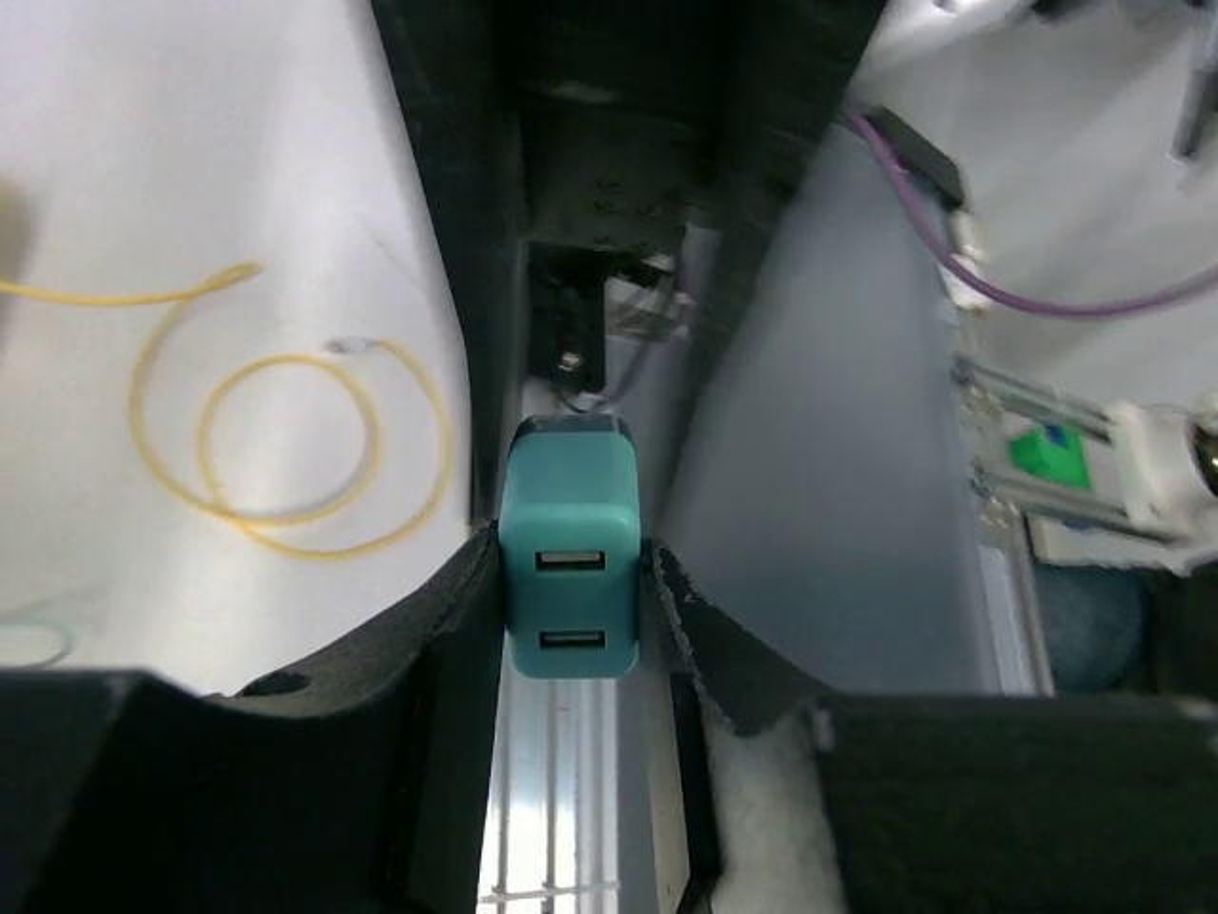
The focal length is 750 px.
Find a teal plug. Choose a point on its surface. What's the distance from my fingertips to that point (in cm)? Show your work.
Where the fingertips would meet: at (576, 550), depth ≈ 14.9 cm
Teal plug: at (568, 509), depth ≈ 13.6 cm
Forward = object depth − fingertip depth = 13.6 − 14.9 = -1.3 cm
Right of the fingertips ≈ -0.1 cm
Down from the fingertips ≈ -0.9 cm
Distance = √(forward² + right² + down²) = √((-1.3)² + (-0.1)² + (-0.9)²) = 1.6 cm
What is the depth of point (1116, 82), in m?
0.861
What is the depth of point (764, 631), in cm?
54.5
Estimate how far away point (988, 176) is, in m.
0.996
